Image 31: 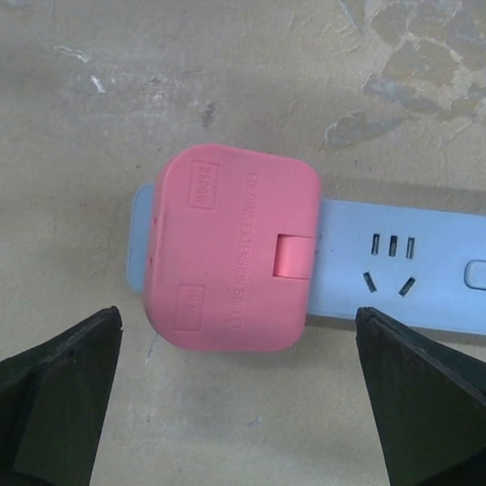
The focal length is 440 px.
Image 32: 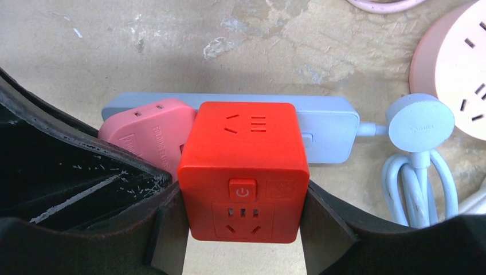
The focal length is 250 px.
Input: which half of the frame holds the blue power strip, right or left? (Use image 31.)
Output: right
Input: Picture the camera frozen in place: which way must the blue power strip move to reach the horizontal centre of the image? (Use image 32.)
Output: left
